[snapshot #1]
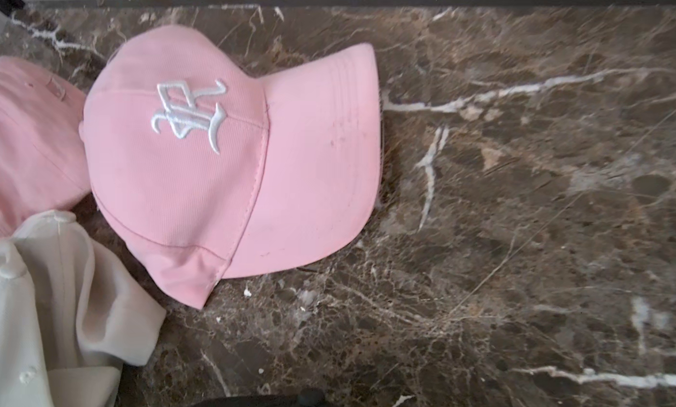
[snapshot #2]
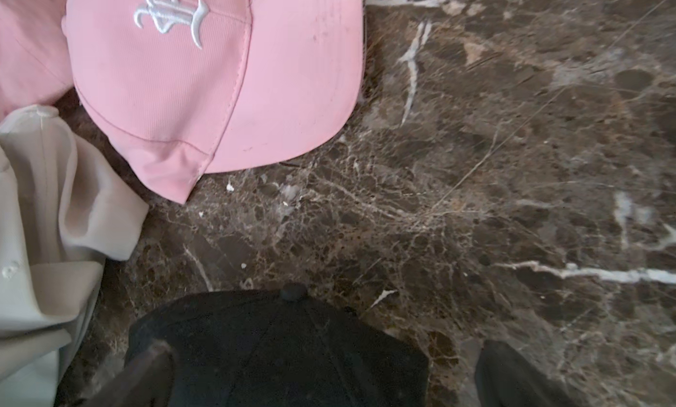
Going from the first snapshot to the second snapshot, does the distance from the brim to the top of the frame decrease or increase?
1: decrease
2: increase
1

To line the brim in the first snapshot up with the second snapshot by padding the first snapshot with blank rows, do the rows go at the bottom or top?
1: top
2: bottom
2

